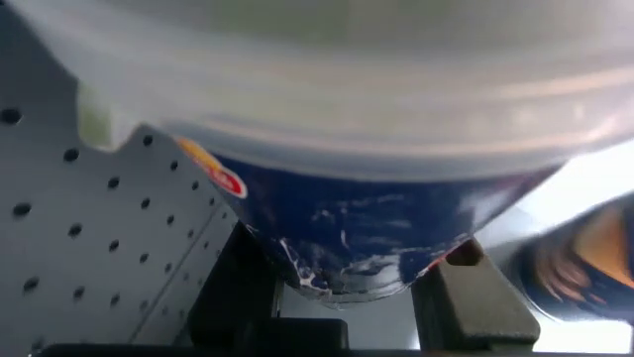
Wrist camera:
Question: Camera distance of the spot at (45, 223)?
Answer: Approx. 0.13 metres

Question: in the picture how much farther away the spot at (185, 268) is than the spot at (153, 193)
Answer: Approx. 0.05 metres

Question: Is the spot at (536, 297) less than 0.4 metres out from the lens?
Answer: Yes

Question: If I drew a straight line from the spot at (78, 315) to the spot at (45, 223), how long would it be?
Answer: Approx. 0.06 metres

Question: Between the spot at (23, 286) and the spot at (200, 218), which is further from where the shot was taken?
Answer: The spot at (200, 218)

Question: depth of the spot at (78, 315)
Answer: Approx. 0.16 metres

